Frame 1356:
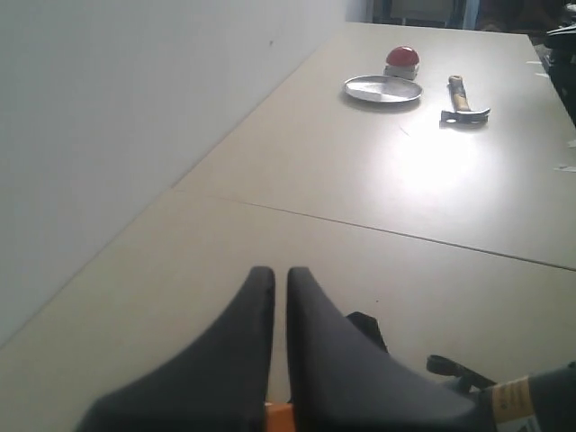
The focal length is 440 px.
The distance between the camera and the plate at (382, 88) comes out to 42.6 inches.
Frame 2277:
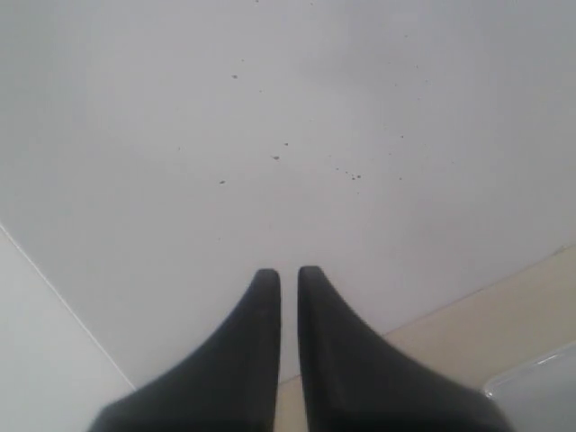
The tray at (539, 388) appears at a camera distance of 24.4 inches.
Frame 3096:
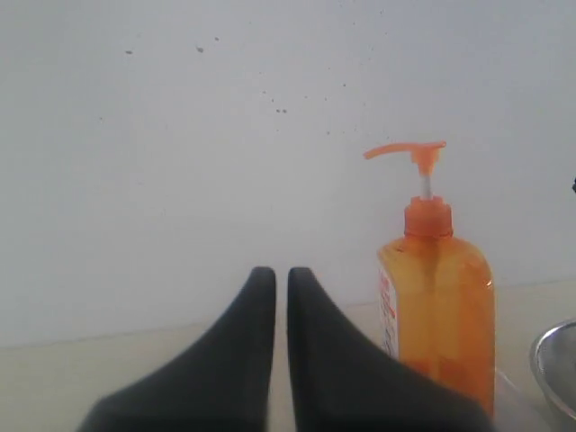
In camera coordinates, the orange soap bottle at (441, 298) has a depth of 13.1 inches.
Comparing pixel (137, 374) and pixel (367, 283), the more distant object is pixel (367, 283).
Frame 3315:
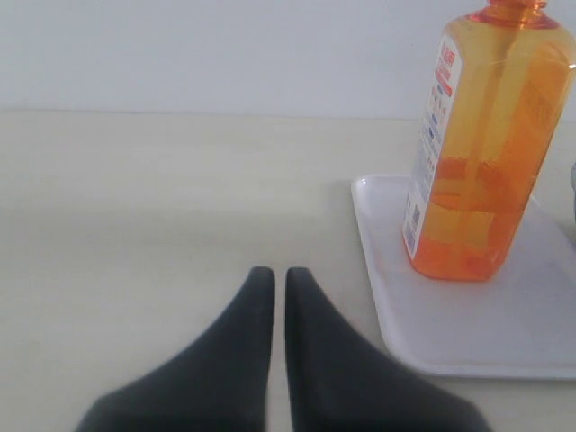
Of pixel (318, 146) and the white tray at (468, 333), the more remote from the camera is pixel (318, 146).
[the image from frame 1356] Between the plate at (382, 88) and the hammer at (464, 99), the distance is 7.4 inches.
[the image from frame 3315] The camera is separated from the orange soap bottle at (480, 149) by 12.8 inches.
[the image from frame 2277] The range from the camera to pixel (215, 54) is 24.2 inches.
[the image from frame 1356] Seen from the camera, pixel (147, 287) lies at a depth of 21.1 inches.
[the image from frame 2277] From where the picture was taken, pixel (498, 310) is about 30.1 inches away.
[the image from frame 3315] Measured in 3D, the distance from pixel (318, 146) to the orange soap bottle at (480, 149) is 11.1 inches.
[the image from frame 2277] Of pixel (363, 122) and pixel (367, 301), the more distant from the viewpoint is pixel (367, 301).
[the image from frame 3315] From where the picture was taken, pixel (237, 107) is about 25.2 inches away.
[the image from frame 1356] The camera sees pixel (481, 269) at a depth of 21.9 inches.
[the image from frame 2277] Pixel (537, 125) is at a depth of 27.9 inches.
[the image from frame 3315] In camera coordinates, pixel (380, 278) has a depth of 15.1 inches.
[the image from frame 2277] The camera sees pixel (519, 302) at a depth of 29.8 inches.
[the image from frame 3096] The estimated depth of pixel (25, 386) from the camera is 22.4 inches.
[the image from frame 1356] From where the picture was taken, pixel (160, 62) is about 24.7 inches away.
